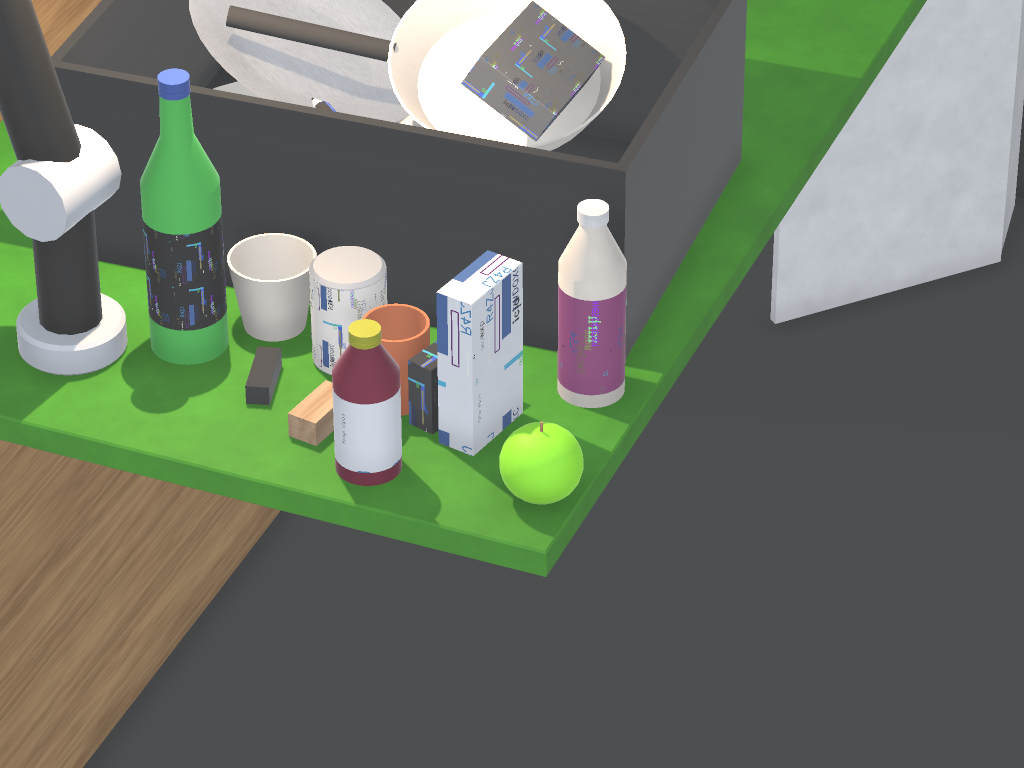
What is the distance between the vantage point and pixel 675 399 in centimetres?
532.2

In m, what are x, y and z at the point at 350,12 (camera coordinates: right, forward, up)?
(-0.169, 4.028, 0.389)

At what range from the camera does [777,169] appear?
4.02 metres

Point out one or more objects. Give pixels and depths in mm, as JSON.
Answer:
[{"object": "cup", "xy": [272, 284], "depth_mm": 3710}, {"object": "block", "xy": [313, 416], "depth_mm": 3615}]

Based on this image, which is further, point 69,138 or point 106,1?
point 106,1

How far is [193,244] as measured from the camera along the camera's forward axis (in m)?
3.65

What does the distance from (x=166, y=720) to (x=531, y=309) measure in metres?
1.23

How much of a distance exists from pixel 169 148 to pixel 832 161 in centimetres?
190.3

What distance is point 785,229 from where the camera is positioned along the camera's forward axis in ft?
17.66

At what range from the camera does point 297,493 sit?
11.698 ft

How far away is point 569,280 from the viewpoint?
3597 millimetres

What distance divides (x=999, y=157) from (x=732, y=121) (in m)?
1.59

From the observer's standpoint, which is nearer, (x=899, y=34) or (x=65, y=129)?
(x=65, y=129)

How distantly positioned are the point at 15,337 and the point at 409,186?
0.42m

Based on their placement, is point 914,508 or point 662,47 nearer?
point 662,47

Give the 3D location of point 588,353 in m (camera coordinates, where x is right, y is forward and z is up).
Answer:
(0.072, 3.634, 0.029)

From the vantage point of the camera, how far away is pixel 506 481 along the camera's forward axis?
11.560 feet

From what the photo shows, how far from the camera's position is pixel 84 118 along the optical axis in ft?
12.43
